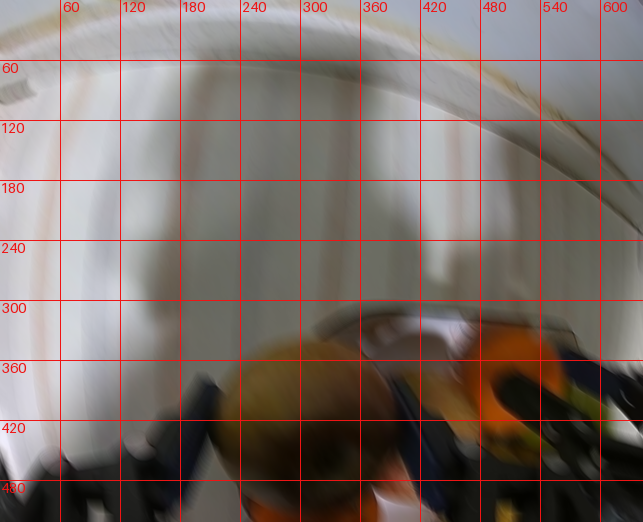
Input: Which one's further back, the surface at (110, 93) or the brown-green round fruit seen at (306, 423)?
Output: The surface at (110, 93)
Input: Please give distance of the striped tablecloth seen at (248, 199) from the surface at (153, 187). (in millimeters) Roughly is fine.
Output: 52 mm
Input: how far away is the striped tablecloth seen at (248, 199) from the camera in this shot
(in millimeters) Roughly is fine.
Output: 158 mm
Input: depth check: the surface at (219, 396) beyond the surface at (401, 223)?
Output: No
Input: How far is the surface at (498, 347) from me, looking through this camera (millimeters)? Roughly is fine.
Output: 139 mm
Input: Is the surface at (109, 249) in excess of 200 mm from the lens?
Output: No
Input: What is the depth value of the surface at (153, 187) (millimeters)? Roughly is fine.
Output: 146 mm
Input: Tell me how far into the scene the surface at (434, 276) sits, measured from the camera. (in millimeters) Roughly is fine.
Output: 182 mm
